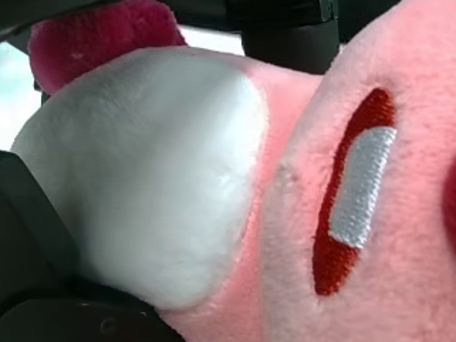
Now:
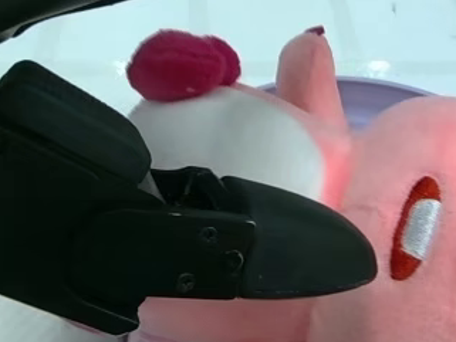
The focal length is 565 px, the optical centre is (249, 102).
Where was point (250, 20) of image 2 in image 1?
hidden
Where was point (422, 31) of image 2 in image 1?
out of view
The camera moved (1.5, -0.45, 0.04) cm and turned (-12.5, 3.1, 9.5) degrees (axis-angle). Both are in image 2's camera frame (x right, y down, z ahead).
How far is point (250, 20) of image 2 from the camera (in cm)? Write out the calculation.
Same point in image 1: hidden, so can't triangulate
Estimated depth ≈ 35.9 cm
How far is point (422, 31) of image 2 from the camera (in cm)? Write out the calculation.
Same point in image 1: out of view, so can't triangulate
Estimated depth ≈ 36.2 cm
